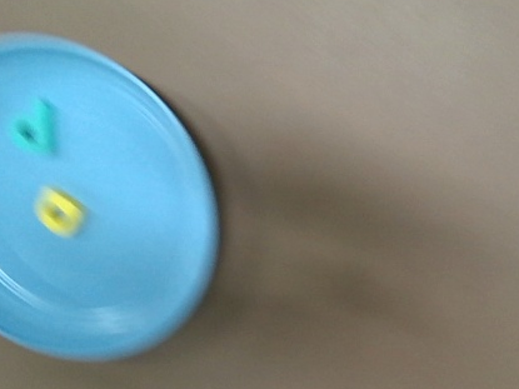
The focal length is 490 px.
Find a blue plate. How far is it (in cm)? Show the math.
Pixel: (139, 299)
Edge pixels: (60, 39), (60, 357)
Apparent size = 357 - 39 = 318 px
Physical size ≈ 19.9 cm
Distance = focal length × physical size / apparent size = 490 × 19.9 / 318 = 30.7 cm
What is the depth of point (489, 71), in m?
0.272
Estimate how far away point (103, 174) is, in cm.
30.3
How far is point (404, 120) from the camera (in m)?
0.284
